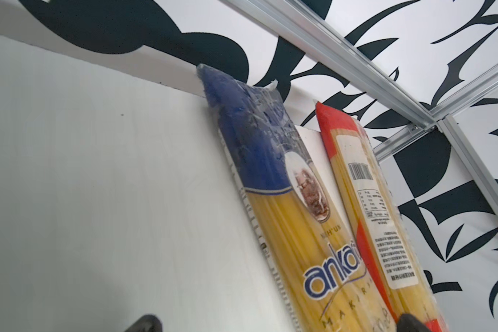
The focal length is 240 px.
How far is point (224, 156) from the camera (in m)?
0.18
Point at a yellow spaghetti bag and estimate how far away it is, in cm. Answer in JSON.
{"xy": [344, 323], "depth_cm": 14.2}
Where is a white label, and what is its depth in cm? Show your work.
Pixel: (393, 255)
Endpoints: (343, 134), (405, 286)
Size in the image = sqrt((405 - 343)^2 + (286 - 134)^2) = 164 px
Actual size ≈ 16.0 cm
Distance from the camera = focal length * actual size / size in the image = 240 * 16.0 / 164 = 23.4 cm
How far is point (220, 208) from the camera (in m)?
0.16
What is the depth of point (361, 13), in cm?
31.8
